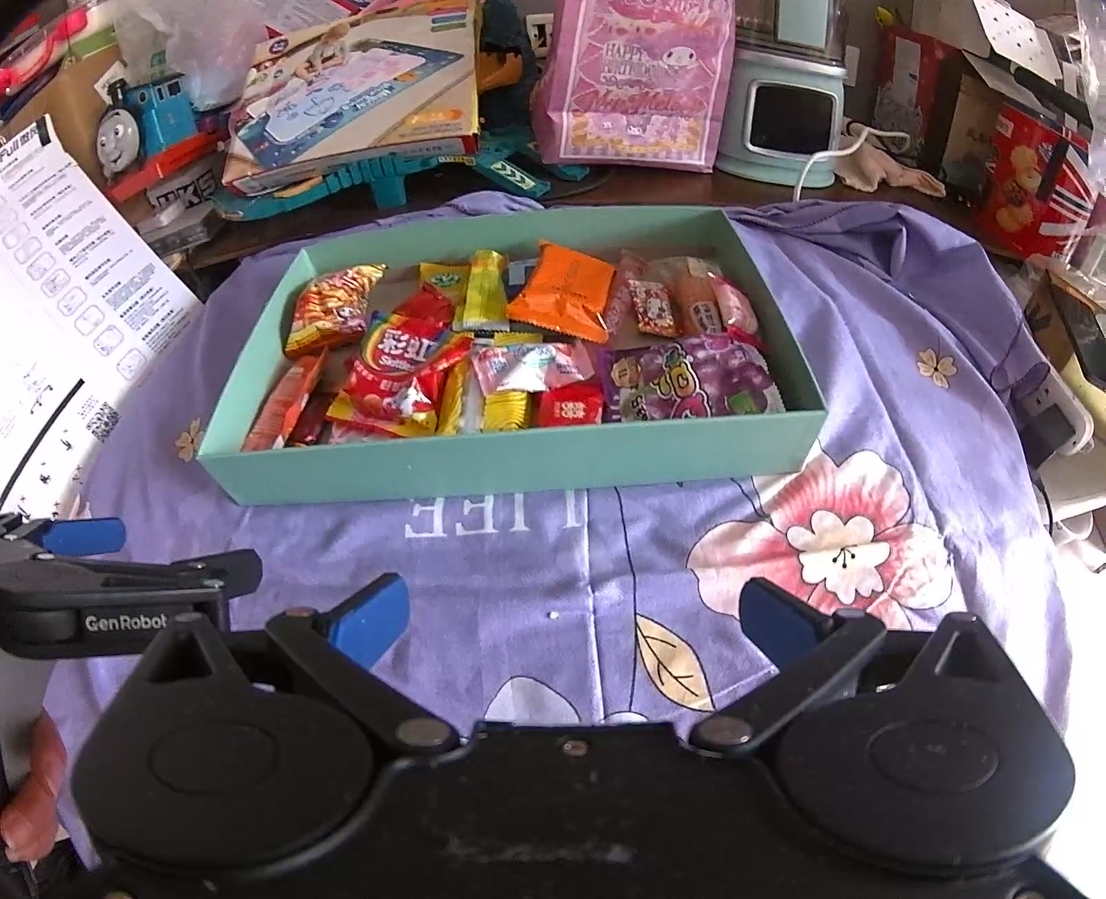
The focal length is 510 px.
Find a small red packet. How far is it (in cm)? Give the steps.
Pixel: (574, 404)
Endpoints: (539, 405), (603, 401)
Size in pixels = sqrt((603 - 539)**2 + (405 - 401)**2) = 64 px
True size ~ 4.1 cm
Depth = focal length * true size / size in pixels = 510 * 4.1 / 64 = 32.7 cm
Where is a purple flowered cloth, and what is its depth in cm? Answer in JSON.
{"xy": [570, 606], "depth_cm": 25.8}
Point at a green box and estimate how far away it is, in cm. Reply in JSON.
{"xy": [735, 445], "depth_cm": 27.7}
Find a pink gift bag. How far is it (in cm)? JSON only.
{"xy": [635, 79], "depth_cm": 42.9}
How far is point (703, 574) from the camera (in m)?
0.27
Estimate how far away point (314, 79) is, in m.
0.43
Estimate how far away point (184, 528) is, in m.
0.29
